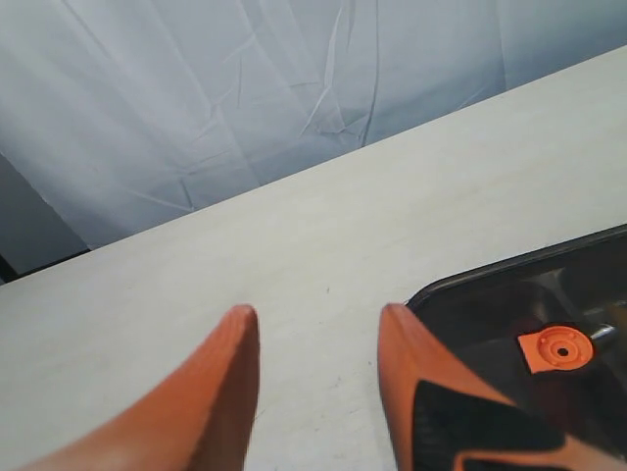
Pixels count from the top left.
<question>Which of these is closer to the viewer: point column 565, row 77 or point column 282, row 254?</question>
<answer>point column 282, row 254</answer>
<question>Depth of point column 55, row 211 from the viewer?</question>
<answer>73.7 centimeters</answer>
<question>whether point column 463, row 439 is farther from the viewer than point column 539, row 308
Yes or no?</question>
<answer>no</answer>
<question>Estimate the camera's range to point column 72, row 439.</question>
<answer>44.3 centimeters</answer>
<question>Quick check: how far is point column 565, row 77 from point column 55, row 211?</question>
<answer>74.9 centimeters</answer>
